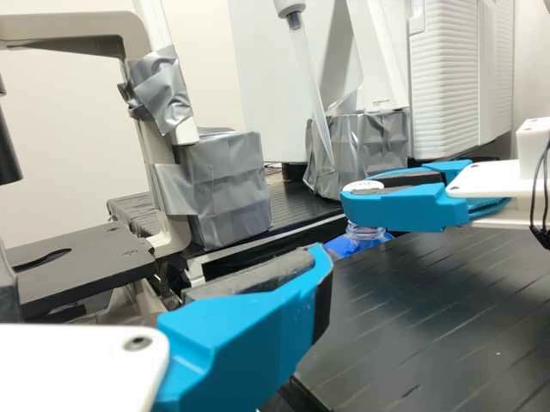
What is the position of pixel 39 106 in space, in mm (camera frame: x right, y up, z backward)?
(-577, 245, -931)

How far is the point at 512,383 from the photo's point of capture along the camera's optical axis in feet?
0.54

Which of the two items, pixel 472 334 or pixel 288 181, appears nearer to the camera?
pixel 472 334

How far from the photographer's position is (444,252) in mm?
305

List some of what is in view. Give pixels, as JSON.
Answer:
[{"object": "cap", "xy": [367, 185]}]

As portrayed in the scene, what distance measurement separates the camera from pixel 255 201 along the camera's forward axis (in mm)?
403

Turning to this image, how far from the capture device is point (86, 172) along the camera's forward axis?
99.6 centimetres

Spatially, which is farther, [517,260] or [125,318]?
[125,318]

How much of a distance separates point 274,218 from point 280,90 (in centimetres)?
28.1

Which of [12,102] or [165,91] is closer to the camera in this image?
[165,91]

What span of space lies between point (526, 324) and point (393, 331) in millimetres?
70

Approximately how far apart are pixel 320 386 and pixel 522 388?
87 mm

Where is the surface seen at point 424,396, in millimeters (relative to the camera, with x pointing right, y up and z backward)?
(65, -83, -165)

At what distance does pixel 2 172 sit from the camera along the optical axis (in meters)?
0.30

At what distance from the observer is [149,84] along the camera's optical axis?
1.093ft

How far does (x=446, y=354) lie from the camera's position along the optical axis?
19.0 centimetres

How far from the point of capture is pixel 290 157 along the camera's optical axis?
0.68m

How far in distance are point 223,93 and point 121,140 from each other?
32.5cm
